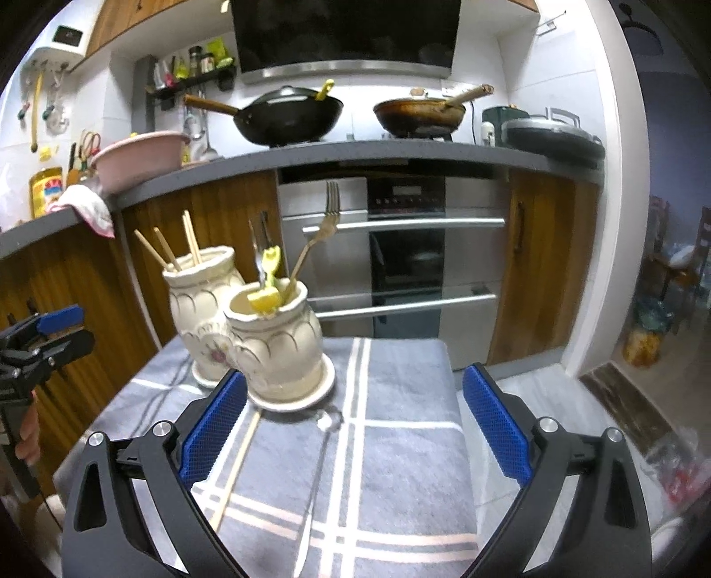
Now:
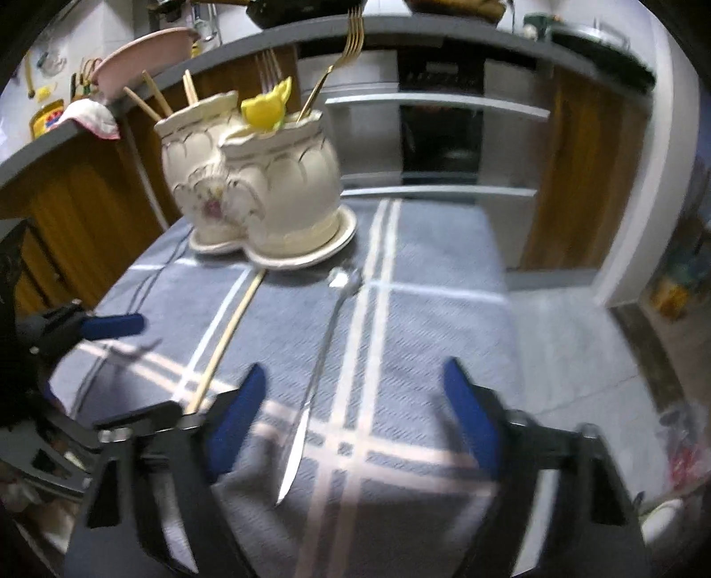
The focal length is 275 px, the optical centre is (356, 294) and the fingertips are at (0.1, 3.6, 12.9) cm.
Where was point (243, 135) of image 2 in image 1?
[247, 313]
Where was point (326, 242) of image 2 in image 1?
[312, 389]
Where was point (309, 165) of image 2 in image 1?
[300, 337]
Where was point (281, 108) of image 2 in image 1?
[278, 298]
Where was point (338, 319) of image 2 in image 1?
[326, 450]
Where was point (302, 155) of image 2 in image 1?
[294, 330]
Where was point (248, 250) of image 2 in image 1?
[248, 391]
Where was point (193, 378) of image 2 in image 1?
[215, 492]
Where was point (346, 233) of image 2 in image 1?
[328, 380]
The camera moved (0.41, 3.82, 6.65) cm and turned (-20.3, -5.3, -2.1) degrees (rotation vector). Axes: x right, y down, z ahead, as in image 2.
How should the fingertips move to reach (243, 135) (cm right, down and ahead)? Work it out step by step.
In image 1: (247, 313)
Lens distortion: too large to triangulate
Estimated depth ≈ 18.4 cm
Right of the camera ≈ -9.3 cm
Down from the camera ≈ -13.0 cm
From the fingertips = (right, down, depth) - fingertips = (-9.3, -13.0, 18.4) - (0.1, 3.6, 12.9) = (-9.4, -16.6, 5.5) cm
Between the fingers? no
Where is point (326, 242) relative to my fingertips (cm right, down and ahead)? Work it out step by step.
In image 1: (312, 389)
Lens distortion: too large to triangulate
Estimated depth ≈ 21.7 cm
Right of the camera = (x - centre x) × depth / focal length = (326 - 356) × 21.7 / 275 = -2.4 cm
Down from the camera = (y - centre y) × depth / focal length = (242 - 294) × 21.7 / 275 = -4.1 cm
From the fingertips = (right, down, depth) - fingertips = (-2.4, -4.1, 21.7) - (0.1, 3.6, 12.9) = (-2.5, -7.7, 8.8) cm
Between the fingers? no
